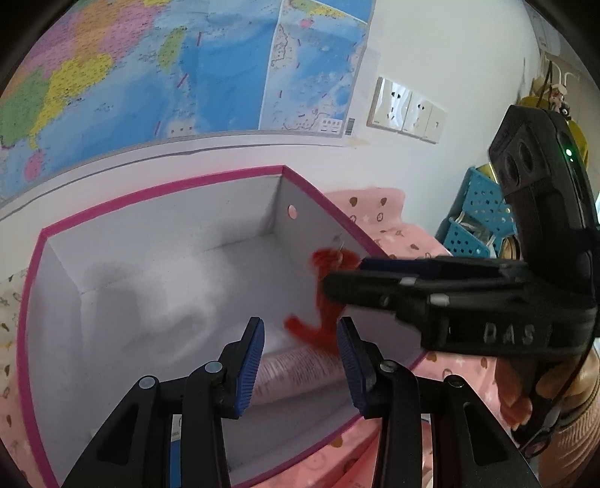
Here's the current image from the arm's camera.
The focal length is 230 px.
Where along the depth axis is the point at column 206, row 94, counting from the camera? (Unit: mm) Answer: Somewhere near 173 millimetres.
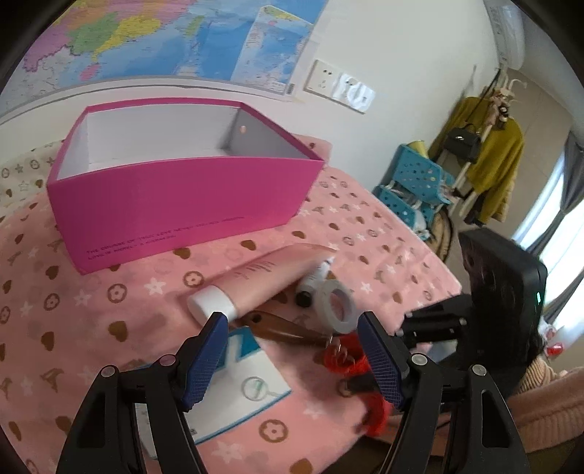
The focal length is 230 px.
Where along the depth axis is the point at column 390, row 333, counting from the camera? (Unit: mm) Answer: Somewhere near 241 millimetres.
